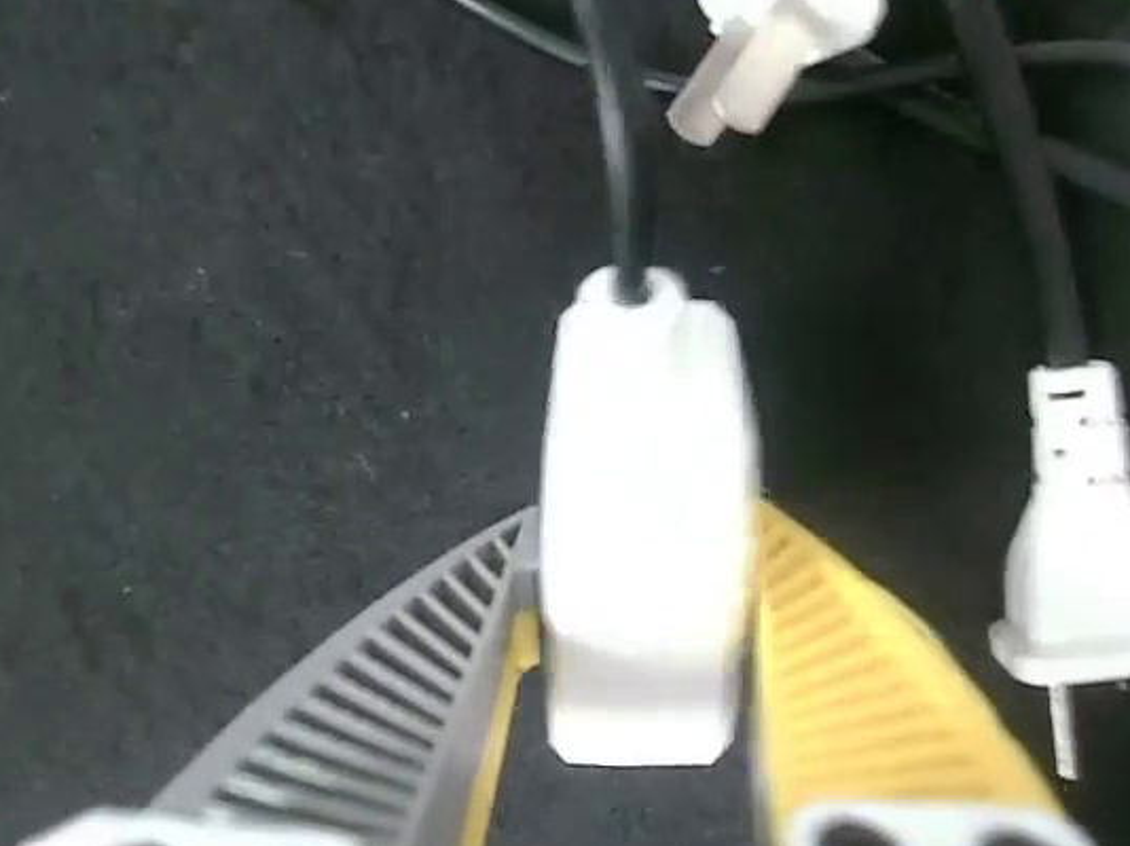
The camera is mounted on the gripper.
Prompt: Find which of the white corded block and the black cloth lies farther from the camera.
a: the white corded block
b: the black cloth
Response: b: the black cloth

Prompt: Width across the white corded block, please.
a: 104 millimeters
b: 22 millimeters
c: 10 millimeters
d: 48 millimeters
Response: b: 22 millimeters

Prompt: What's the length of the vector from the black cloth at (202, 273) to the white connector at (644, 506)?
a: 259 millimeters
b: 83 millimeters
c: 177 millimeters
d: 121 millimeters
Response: b: 83 millimeters

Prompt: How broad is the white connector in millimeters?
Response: 22 millimeters.

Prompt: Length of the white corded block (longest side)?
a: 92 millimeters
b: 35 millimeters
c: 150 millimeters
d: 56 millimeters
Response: d: 56 millimeters

